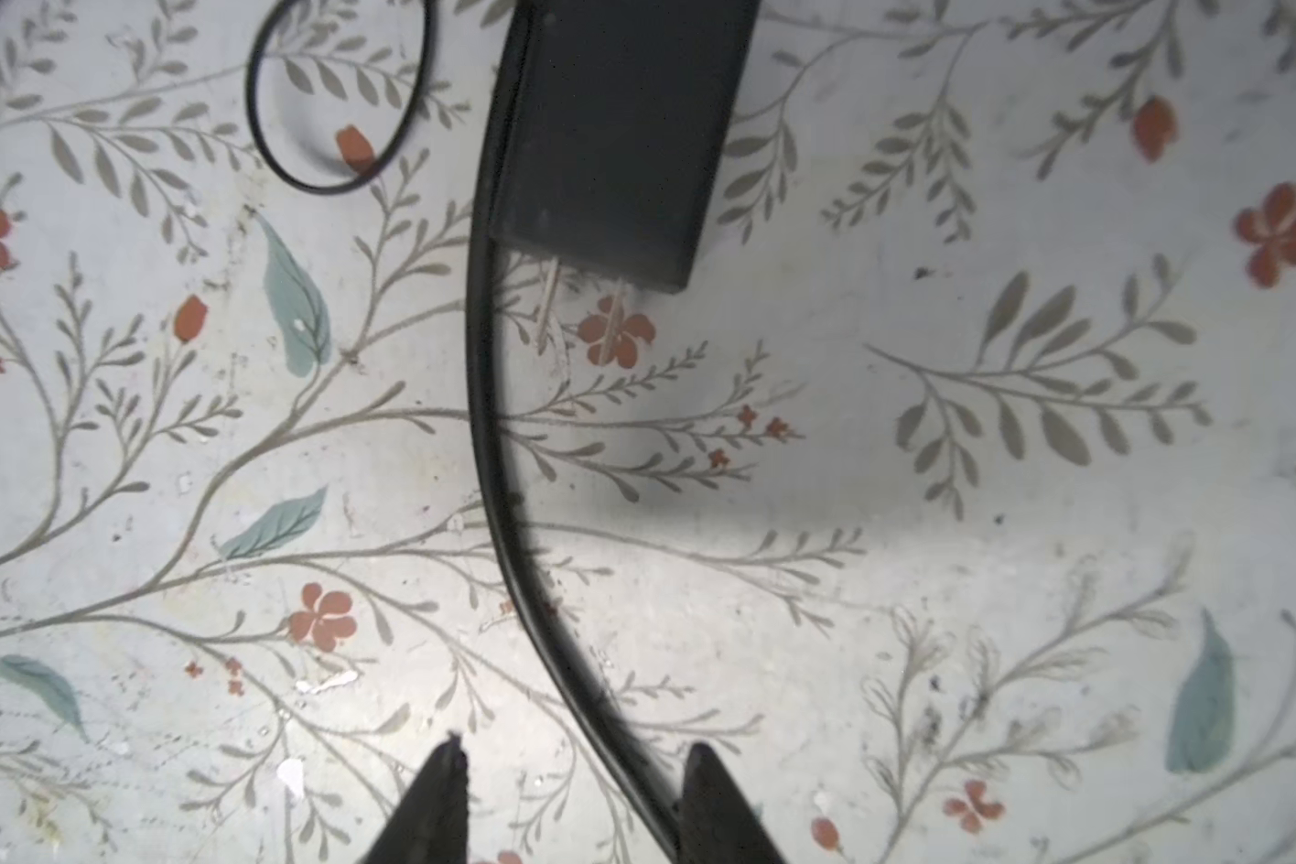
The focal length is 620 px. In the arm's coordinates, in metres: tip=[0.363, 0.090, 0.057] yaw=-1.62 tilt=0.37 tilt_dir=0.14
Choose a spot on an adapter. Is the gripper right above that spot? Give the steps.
Adapter: pixel (620, 100)
Spot straight below the gripper: (581, 642)
Gap right in the picture ~ 0.007 m
Gap up in the picture ~ 0.099 m
Picture right, in the arm's axes = (cos(yaw), sin(yaw)) = (cos(-1.62), sin(-1.62)) = (-0.049, -0.999)
Picture up, in the arm's axes = (-sin(yaw), cos(yaw)) = (0.999, -0.049)
Move = gap right * picture right + gap up * picture up = 0.007 * (-0.049, -0.999) + 0.099 * (0.999, -0.049) = (0.099, -0.012) m
Target = tip + move = (0.363, 0.090) + (0.099, -0.012) = (0.462, 0.078) m
Distance to move = sqrt(0.099**2 + (-0.012)**2) = 0.100 m
Lined up (within 0.02 m)? 0.100 >= 0.02, so no
